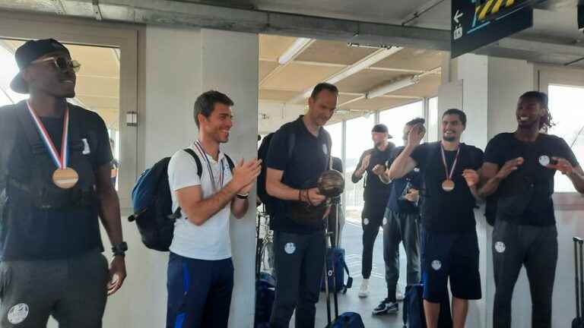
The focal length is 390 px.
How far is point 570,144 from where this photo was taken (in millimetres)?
3898

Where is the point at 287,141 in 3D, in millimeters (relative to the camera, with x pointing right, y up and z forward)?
(-26, 137, 2410)

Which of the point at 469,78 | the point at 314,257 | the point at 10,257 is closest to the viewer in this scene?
the point at 10,257

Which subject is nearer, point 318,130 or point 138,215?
point 138,215

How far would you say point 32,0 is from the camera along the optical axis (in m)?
2.44

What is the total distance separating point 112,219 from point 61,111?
501mm

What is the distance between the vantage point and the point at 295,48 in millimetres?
4629

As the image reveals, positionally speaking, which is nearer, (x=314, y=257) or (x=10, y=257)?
(x=10, y=257)

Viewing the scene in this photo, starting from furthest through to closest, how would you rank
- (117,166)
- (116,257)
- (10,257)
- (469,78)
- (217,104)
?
(469,78) > (117,166) > (217,104) > (116,257) > (10,257)

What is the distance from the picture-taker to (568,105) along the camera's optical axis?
3.88 meters

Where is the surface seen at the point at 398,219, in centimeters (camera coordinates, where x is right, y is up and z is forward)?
(111, -57, 408)

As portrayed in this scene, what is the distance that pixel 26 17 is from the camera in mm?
2689

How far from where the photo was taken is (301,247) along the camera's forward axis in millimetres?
2406

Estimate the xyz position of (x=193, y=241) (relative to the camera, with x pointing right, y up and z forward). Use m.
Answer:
(-0.48, -0.38, 1.92)

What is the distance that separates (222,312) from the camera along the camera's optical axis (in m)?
2.04

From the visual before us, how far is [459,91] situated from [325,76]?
293 cm

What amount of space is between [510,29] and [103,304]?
230 cm

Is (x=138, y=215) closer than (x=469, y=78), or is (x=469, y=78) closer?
(x=138, y=215)

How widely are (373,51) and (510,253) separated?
2.90m

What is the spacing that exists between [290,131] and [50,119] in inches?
50.8

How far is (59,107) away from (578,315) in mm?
3804

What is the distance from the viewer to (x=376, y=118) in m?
10.5

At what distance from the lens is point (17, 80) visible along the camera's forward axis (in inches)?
63.5
